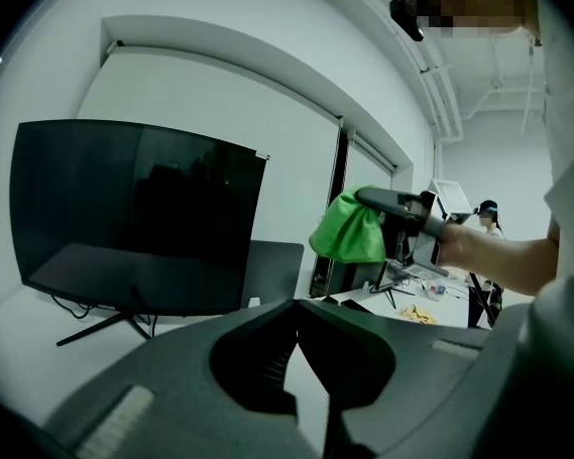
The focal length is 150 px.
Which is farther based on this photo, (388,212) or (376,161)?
(376,161)

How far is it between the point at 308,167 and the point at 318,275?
0.65 m

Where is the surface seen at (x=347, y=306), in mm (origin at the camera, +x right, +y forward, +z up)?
(259, 591, -335)

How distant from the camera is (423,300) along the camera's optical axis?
688 millimetres

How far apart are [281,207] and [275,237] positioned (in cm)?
14.6

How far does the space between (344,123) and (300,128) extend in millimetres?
400

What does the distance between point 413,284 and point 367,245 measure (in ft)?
3.88

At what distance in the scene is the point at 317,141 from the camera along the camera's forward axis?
0.74 m

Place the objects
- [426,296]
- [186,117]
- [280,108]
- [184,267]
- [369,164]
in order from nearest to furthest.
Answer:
1. [184,267]
2. [186,117]
3. [280,108]
4. [426,296]
5. [369,164]

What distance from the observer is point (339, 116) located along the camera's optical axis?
0.78 m

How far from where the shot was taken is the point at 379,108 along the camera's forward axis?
0.74 m

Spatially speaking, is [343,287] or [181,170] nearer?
[181,170]

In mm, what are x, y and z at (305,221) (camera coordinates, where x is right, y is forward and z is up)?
(94, 782, 42)

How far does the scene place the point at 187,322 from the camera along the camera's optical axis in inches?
14.40

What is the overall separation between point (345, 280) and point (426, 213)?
1104 millimetres

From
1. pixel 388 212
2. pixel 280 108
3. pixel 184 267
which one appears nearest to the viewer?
pixel 388 212

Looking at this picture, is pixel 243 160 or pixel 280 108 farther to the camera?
pixel 280 108

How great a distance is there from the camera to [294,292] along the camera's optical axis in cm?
56.1

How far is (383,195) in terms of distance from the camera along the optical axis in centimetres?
20.3

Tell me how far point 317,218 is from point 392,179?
1.05 m

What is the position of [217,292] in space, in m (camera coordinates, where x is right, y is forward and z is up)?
(-0.152, 0.305, -0.136)

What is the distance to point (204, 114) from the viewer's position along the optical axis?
475 millimetres

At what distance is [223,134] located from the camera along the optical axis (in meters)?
0.53
